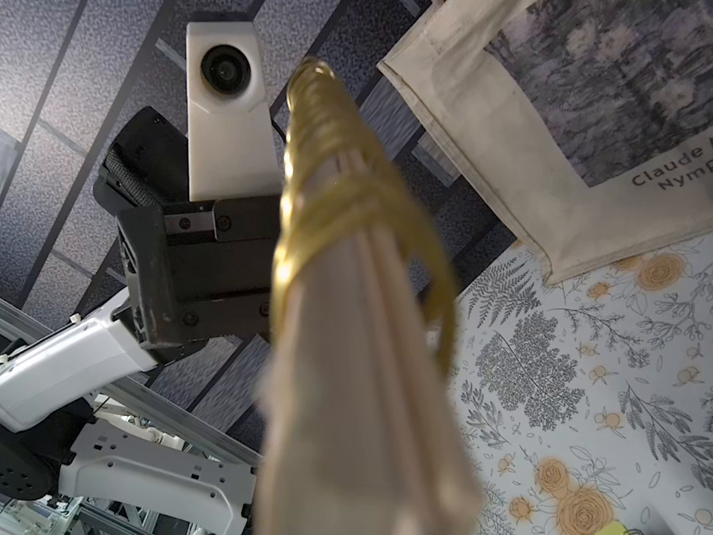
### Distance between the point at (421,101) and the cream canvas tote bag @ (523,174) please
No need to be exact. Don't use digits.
Thirteen centimetres.

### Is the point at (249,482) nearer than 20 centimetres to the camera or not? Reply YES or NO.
NO.

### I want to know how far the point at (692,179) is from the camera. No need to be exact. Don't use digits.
Forty centimetres.

